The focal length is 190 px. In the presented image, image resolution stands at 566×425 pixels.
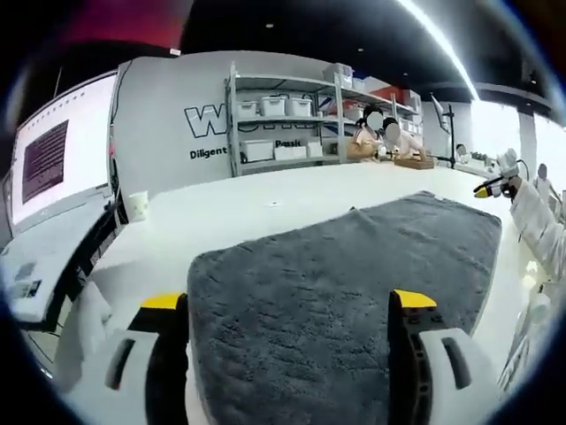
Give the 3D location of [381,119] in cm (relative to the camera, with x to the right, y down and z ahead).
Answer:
(95.9, -93.1, 153.5)

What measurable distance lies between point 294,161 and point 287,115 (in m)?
0.640

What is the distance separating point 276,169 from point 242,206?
2341 millimetres

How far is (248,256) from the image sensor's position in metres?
0.272

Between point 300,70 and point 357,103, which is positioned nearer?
point 300,70

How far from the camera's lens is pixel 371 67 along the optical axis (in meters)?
2.785

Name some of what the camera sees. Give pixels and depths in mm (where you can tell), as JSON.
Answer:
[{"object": "white table", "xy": [248, 208], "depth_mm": 498}, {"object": "paper cup", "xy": [137, 205], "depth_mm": 452}, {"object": "monitor", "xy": [53, 155]}, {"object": "grey plush towel", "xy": [354, 274], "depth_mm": 218}, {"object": "white sleeve", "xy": [535, 221]}]

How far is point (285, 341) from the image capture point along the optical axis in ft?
0.456

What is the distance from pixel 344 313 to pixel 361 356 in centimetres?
5.3

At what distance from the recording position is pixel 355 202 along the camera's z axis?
48.6cm

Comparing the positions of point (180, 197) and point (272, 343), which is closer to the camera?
point (272, 343)

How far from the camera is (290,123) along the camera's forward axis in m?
2.783

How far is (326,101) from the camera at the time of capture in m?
2.906

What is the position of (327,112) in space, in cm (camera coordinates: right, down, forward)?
(74.1, -179.8, 294.3)

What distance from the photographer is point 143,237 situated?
0.354 m

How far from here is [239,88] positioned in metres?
2.145

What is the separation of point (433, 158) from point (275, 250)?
7.023 ft

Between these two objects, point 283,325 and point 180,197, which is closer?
point 283,325
